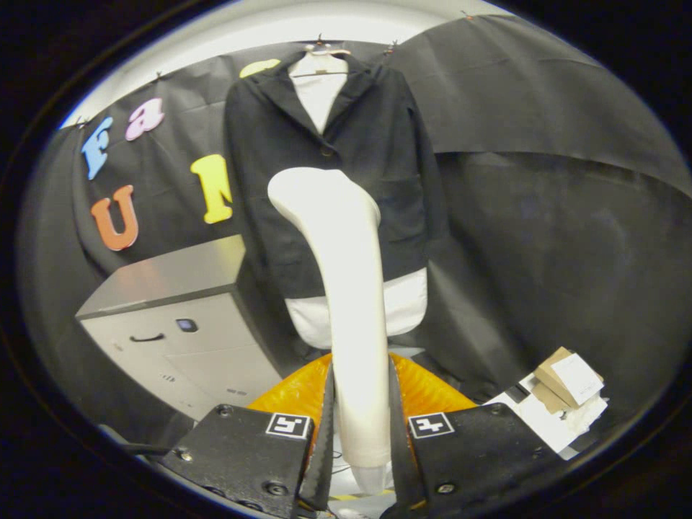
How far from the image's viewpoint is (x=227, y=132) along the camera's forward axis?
1.123 feet

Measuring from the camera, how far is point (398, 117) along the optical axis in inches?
13.73

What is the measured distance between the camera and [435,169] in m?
0.408

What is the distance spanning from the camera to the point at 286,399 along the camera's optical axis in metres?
0.085

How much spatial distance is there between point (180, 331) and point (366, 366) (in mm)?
384

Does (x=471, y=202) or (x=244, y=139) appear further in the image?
(x=471, y=202)

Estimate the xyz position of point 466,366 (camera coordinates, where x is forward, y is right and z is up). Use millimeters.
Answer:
(718, 455, -477)

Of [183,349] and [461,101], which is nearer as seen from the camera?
[183,349]

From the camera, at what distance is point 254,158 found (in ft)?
1.157

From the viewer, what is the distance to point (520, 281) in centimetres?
51.5

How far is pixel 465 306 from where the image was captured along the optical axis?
0.734 m

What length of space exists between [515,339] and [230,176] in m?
0.916

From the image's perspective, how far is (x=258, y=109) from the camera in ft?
1.011

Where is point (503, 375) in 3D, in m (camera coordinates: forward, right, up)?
(0.597, 0.566, -0.490)

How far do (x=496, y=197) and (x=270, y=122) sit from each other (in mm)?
584

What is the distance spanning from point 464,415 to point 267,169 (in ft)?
1.421

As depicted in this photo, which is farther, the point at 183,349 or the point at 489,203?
the point at 489,203
